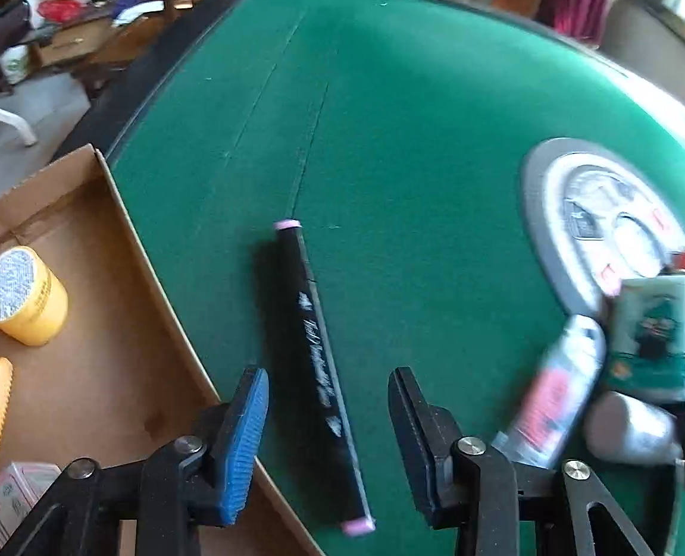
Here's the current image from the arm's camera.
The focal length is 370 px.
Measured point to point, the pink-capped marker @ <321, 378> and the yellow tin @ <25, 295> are 13.7 cm apart.
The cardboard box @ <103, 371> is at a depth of 13.8 cm.
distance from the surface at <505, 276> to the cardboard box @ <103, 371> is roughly 21.4 cm
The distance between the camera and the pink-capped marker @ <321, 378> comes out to 14.7 cm.
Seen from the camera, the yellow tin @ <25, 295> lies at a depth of 11.5 cm.
